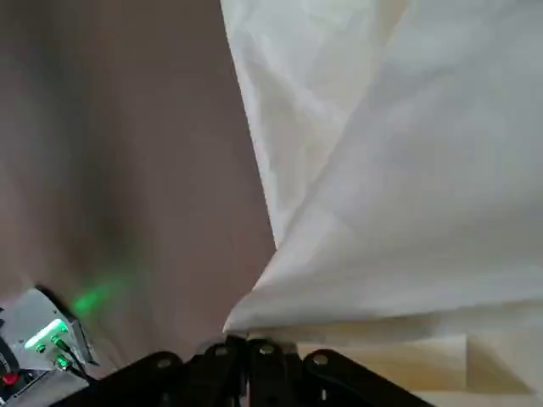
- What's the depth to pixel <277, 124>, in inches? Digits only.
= 10.6
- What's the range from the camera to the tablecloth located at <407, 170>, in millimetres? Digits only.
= 215
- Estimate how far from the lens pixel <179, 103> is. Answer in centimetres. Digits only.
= 31.1
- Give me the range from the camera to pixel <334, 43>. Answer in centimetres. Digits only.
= 22.2
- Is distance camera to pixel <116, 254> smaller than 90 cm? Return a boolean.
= true
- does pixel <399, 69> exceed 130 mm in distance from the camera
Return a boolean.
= true
